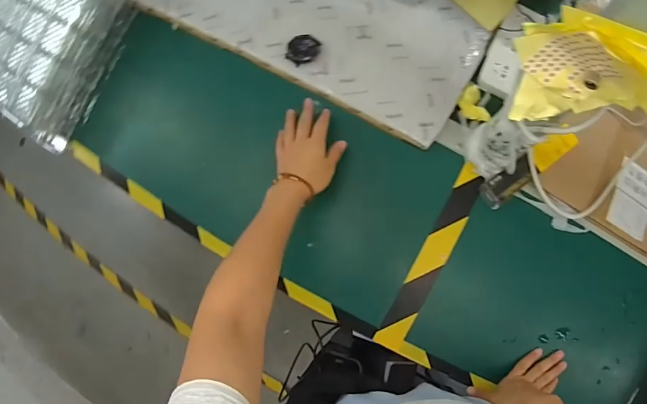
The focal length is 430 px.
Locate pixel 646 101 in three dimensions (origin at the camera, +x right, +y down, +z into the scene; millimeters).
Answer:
(232, -77, 246)

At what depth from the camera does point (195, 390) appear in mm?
267

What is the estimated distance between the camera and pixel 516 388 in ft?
1.684

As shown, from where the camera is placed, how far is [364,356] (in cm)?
59.2

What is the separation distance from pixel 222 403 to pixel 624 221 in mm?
634

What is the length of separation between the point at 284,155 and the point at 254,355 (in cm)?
30.1

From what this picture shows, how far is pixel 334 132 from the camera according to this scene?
642 millimetres

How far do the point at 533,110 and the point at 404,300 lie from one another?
0.361 metres

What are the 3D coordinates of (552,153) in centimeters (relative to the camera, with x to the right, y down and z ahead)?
(34.0, -7.6, 58.2)

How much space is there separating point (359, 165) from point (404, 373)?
313mm

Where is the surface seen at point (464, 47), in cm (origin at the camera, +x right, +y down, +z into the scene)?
(21.3, -24.5, 62.1)

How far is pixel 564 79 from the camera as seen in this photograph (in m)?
0.290

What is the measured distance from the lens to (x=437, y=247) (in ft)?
1.965

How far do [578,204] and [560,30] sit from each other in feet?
1.372

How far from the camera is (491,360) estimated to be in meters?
0.584

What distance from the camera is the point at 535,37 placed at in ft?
0.883

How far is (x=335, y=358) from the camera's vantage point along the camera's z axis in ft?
1.982
